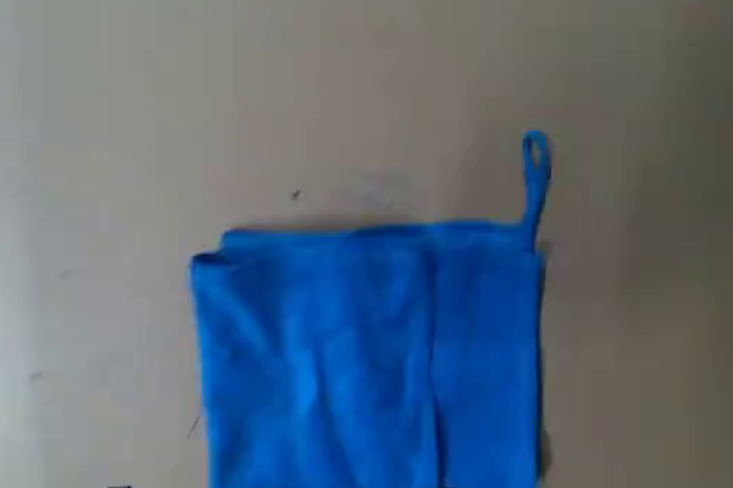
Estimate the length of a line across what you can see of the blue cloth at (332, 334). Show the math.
Real size ~ 17.0 cm
Endpoints: (199, 346), (537, 316)
Size in pixels = sqrt((537 - 199)**2 + (346 - 316)**2) = 339 px
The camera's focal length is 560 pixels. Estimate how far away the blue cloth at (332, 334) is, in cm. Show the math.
Depth = focal length * real size / size in pixels = 560 * 17.0 / 339 = 28.1 cm
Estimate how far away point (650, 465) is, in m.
0.299
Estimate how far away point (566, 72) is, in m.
0.264
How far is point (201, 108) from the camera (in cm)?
26.5
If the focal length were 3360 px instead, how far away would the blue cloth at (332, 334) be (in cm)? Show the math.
Depth = focal length * real size / size in pixels = 3360 * 17.0 / 339 = 168.5 cm
